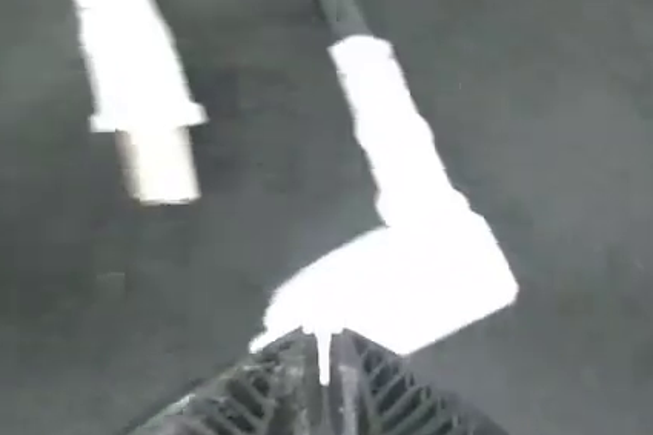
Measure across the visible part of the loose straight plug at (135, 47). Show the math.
True span ≈ 2.0 cm
Endpoints: (86, 68), (170, 34)
Span in the image = sqrt((170 - 86)^2 + (68 - 34)^2) = 91 px
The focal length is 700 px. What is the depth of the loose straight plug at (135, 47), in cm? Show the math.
Distance from the camera = focal length * true span / span in the image = 700 * 2.0 / 91 = 15.4 cm
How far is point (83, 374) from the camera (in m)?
0.170
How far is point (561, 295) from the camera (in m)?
0.175
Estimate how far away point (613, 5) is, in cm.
15.6
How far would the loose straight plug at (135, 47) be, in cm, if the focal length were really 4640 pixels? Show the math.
Distance from the camera = focal length * true span / span in the image = 4640 * 2.0 / 91 = 102.0 cm
